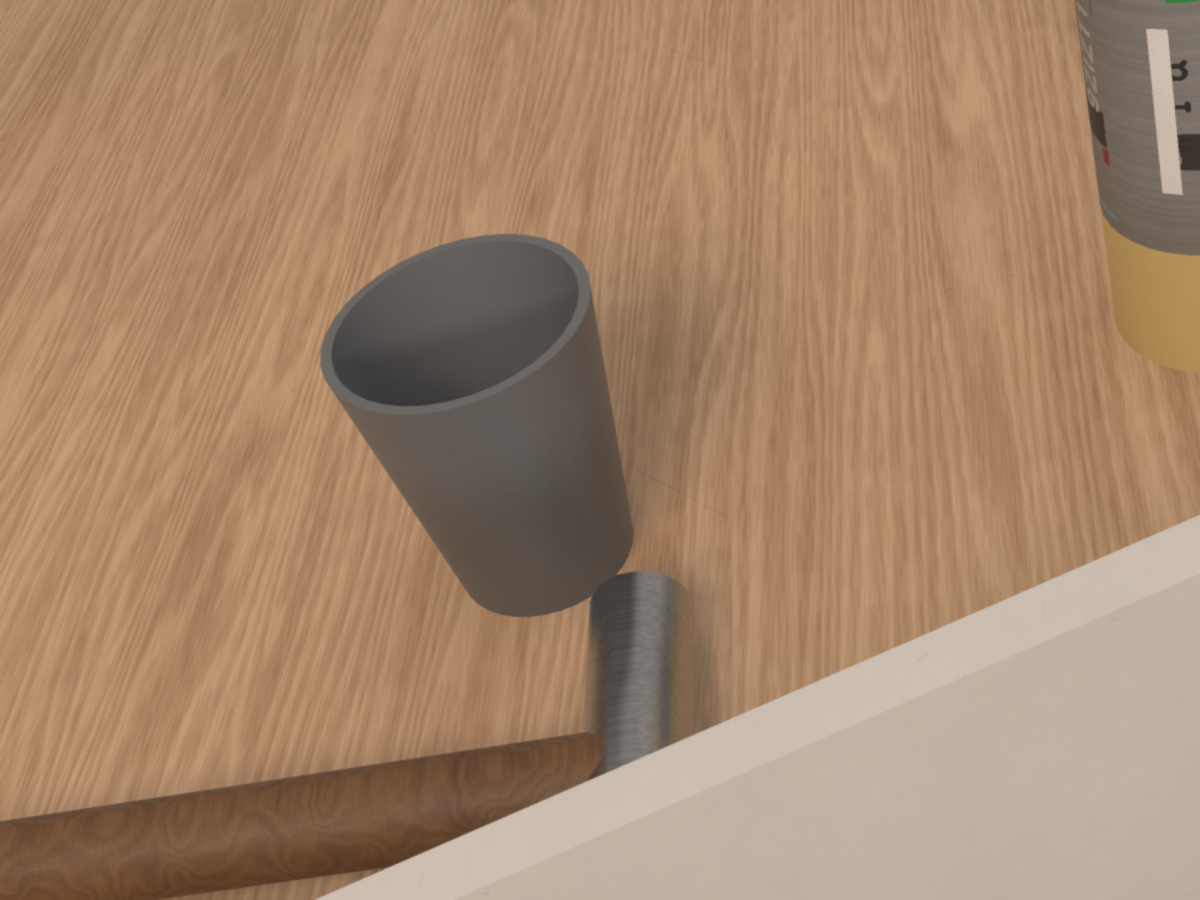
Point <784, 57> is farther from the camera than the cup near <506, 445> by 23.1 cm.
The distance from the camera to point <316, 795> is 45.8 cm.
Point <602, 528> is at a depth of 51.0 cm.
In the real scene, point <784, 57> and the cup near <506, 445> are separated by 28.5 cm, point to point.
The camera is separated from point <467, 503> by 48.6 cm.
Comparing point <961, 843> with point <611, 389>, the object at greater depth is point <611, 389>.
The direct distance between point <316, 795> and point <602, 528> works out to 10.5 cm.
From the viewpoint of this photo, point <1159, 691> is 32.5 cm away.
